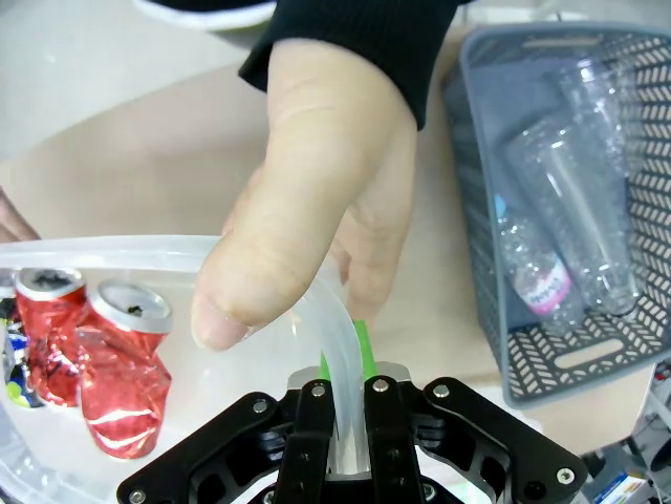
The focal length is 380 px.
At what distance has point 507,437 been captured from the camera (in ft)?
0.267

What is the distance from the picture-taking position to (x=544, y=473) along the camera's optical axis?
0.067 m

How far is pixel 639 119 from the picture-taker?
0.897 ft

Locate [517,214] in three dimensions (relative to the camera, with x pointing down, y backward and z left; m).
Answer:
(-0.044, -0.344, -0.179)

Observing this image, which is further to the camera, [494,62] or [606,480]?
[606,480]

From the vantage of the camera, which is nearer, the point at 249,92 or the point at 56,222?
the point at 249,92

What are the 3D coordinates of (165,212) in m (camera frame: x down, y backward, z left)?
(-0.050, -0.376, 0.182)

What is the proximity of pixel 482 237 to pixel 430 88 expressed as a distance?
5.75 inches

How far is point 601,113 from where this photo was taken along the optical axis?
308 mm

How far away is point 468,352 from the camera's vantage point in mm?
405

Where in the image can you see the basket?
(493, 305)

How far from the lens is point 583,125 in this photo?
1.034ft

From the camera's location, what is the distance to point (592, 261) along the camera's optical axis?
0.351 meters

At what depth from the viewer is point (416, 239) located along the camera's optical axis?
1.207ft

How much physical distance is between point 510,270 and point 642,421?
2.092m

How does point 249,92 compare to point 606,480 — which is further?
point 606,480

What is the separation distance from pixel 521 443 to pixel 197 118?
372 mm

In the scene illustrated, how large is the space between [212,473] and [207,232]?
32.5cm
